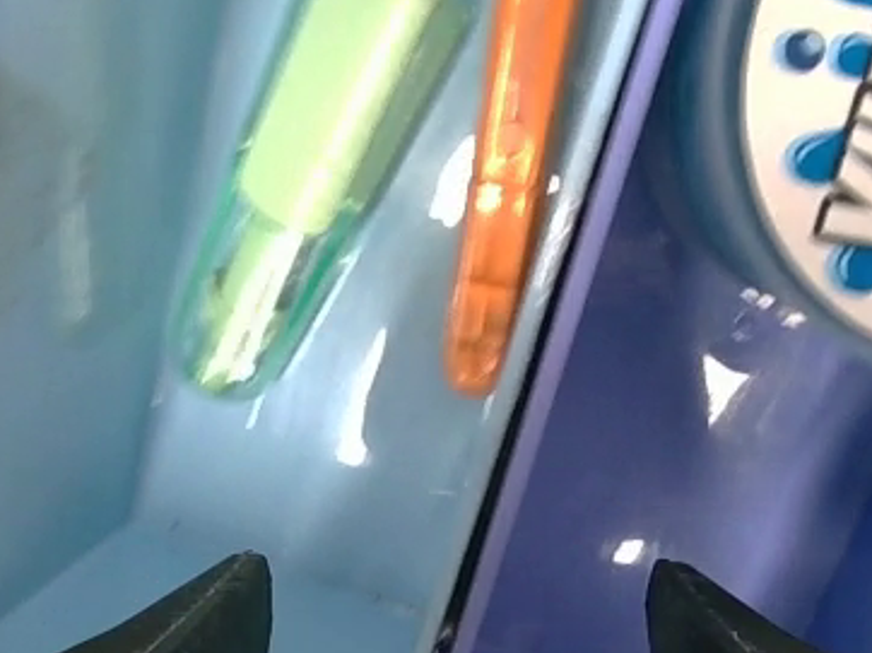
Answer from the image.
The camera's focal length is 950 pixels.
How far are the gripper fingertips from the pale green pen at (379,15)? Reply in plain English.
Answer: roughly 9.2 centimetres
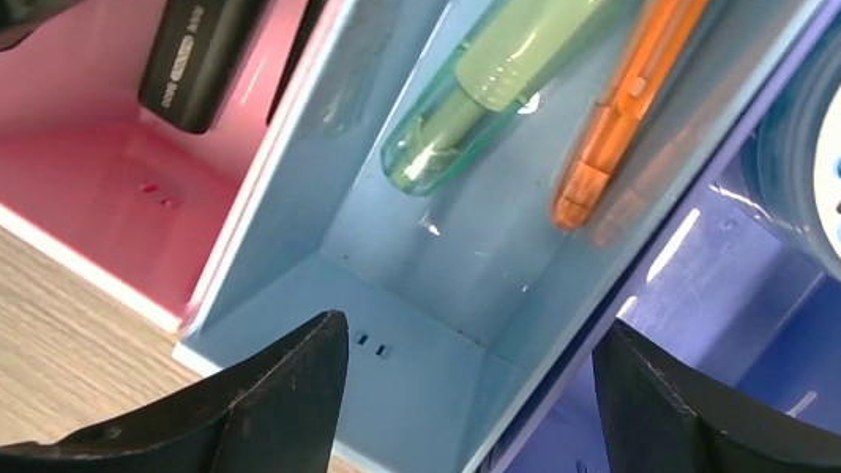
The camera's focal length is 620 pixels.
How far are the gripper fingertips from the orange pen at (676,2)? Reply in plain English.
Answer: roughly 9.7 centimetres
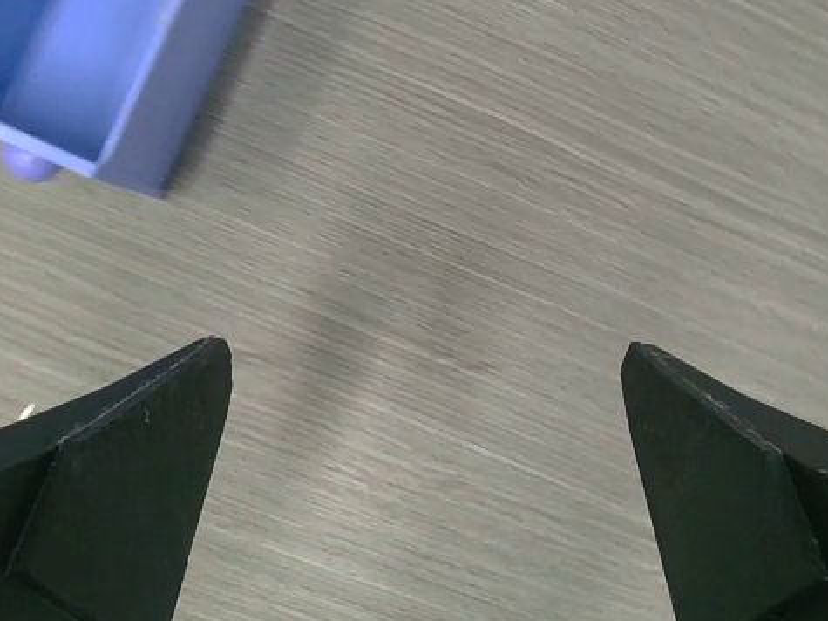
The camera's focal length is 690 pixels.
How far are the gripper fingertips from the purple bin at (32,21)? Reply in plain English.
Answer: roughly 22.8 centimetres
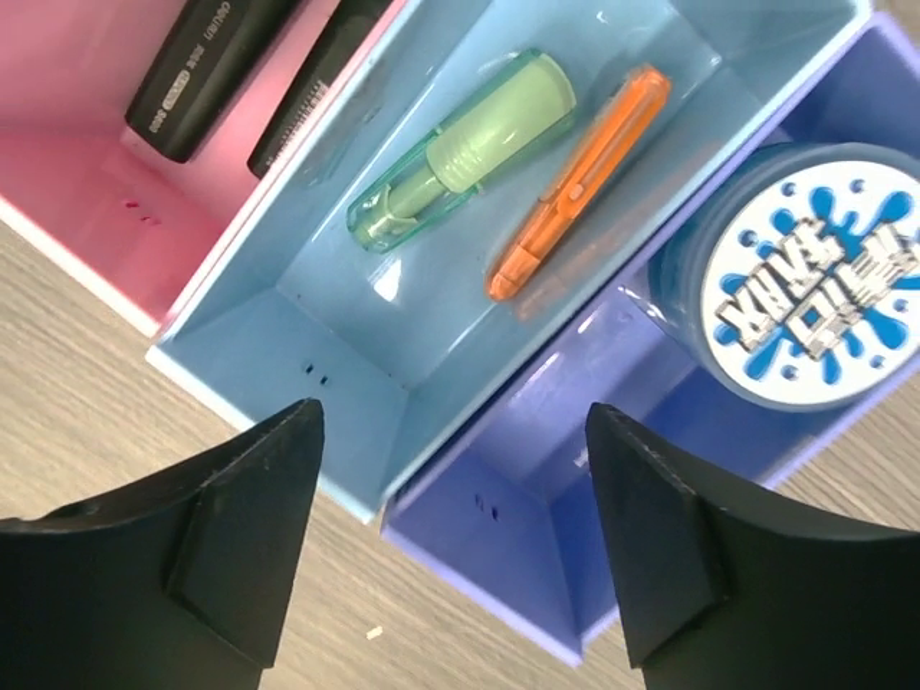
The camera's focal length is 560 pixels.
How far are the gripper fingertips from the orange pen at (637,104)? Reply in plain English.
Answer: roughly 10.3 centimetres
